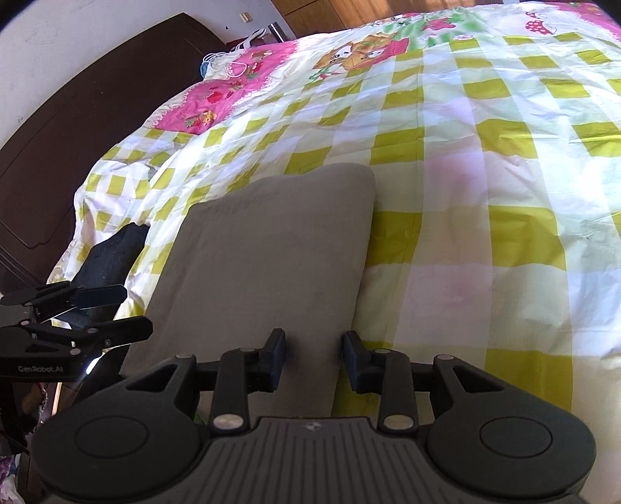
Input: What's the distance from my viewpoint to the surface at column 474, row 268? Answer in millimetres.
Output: 159 mm
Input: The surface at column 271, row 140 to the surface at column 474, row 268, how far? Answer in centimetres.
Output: 37.9 cm
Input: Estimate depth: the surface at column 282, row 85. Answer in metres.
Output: 0.683 m
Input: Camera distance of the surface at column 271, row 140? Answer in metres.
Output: 0.430 m
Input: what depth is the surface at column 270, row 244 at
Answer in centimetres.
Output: 19.8 cm
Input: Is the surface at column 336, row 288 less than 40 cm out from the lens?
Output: yes
